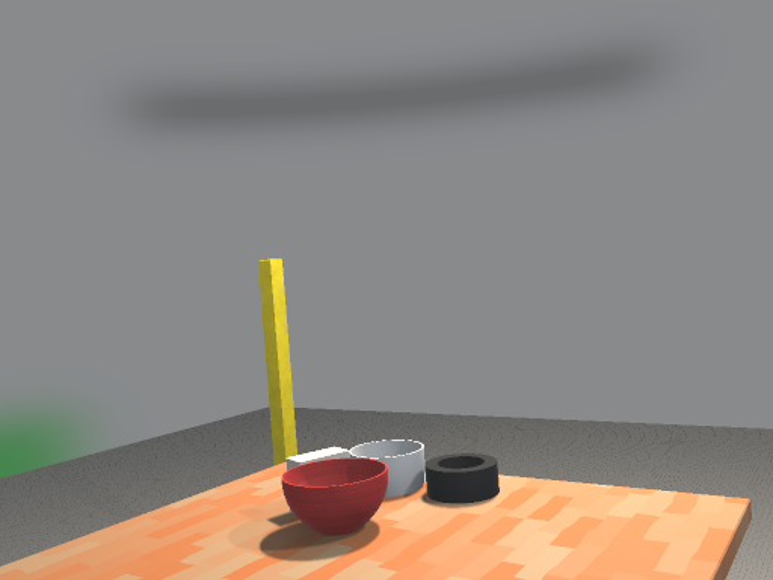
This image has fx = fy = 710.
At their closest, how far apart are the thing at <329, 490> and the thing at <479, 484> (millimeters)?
95
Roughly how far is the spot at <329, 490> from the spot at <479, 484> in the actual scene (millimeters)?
261
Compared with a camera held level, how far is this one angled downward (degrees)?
0
